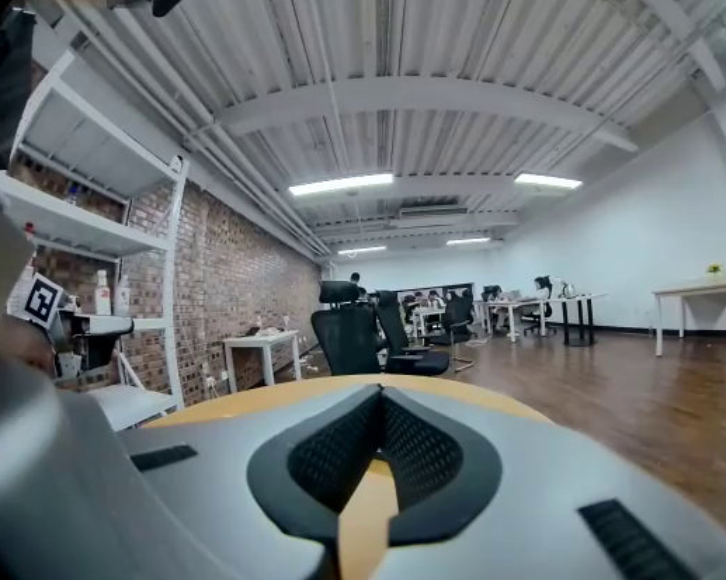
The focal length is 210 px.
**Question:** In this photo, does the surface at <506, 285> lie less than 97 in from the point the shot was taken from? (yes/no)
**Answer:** No

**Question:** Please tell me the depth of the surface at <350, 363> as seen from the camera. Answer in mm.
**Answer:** 1338 mm

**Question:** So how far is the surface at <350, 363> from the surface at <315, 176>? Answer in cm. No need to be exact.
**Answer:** 255 cm

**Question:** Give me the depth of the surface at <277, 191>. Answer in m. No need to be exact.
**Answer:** 2.90 m

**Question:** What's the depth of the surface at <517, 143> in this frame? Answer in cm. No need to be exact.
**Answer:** 193 cm

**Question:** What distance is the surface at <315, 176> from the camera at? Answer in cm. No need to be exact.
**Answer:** 274 cm

